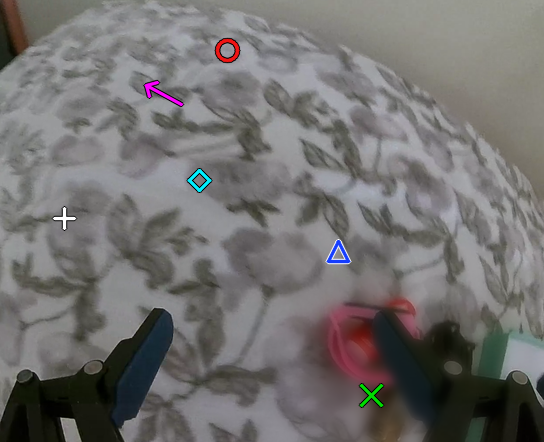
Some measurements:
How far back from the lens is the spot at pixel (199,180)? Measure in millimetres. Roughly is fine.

194

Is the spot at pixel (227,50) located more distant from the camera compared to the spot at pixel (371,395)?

Yes

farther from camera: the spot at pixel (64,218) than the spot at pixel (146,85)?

No

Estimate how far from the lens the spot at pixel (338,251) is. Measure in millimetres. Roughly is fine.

191

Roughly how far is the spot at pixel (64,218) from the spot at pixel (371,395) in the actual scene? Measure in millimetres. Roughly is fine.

268

